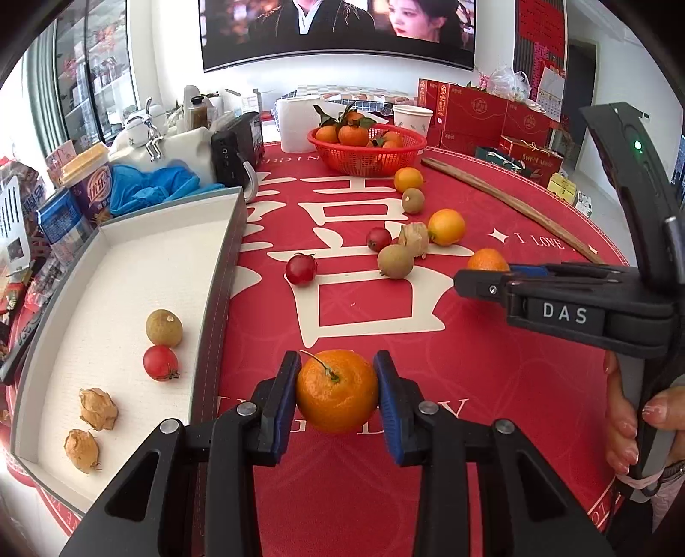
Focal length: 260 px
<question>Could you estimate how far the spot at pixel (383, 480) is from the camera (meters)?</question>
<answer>Looks like 0.108m.</answer>
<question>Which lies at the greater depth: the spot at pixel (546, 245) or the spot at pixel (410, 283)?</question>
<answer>The spot at pixel (546, 245) is the more distant one.</answer>
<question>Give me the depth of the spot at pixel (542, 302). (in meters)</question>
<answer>Its depth is about 0.083m.</answer>
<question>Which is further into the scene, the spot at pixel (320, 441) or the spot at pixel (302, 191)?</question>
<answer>The spot at pixel (302, 191) is deeper.</answer>
